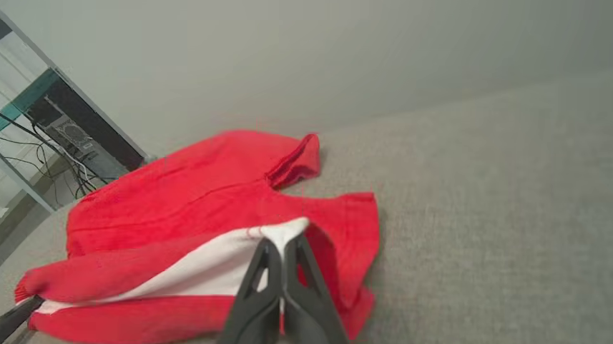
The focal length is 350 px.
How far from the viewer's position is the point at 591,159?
0.155 m

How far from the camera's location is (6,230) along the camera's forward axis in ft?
5.182

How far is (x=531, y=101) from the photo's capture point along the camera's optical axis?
199 millimetres

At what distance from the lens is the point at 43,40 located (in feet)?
2.156

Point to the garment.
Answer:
(192, 214)

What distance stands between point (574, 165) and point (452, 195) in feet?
0.160

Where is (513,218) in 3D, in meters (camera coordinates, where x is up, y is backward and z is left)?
(-0.019, -0.148, -0.084)

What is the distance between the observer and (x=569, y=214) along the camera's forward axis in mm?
139

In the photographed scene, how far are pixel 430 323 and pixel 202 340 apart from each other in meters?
0.113

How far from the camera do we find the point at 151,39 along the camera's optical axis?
0.583m

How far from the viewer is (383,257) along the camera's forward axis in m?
0.160

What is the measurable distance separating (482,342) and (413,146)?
122 mm

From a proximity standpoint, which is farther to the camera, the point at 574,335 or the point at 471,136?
the point at 471,136

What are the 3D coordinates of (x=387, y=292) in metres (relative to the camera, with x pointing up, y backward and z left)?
(-0.051, -0.146, -0.034)

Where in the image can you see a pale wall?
(321, 14)

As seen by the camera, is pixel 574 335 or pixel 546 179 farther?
pixel 546 179

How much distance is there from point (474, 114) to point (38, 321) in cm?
34.7

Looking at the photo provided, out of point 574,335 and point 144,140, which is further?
point 144,140

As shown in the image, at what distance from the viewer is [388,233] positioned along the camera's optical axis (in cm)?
17.0
